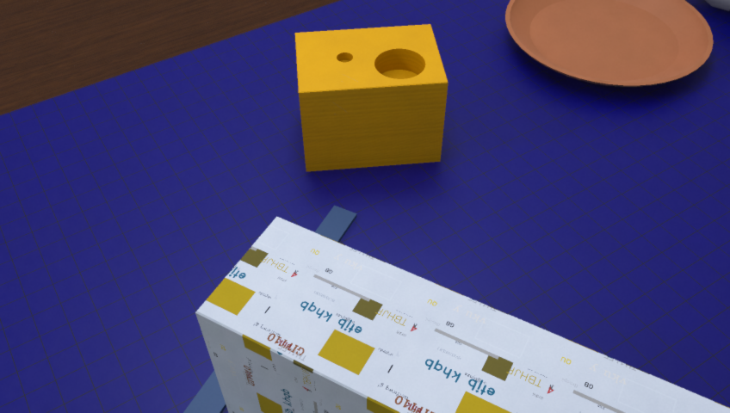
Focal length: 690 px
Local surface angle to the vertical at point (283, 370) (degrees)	0
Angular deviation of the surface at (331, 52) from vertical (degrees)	89
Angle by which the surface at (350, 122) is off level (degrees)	90
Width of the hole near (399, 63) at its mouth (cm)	3.6
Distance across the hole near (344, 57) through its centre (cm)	1.2
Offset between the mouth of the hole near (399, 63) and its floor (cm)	1.9
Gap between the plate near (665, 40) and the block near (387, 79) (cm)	9.9
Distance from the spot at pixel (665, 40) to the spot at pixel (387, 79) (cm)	30.6
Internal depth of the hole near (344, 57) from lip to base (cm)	0.7
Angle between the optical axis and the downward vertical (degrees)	43
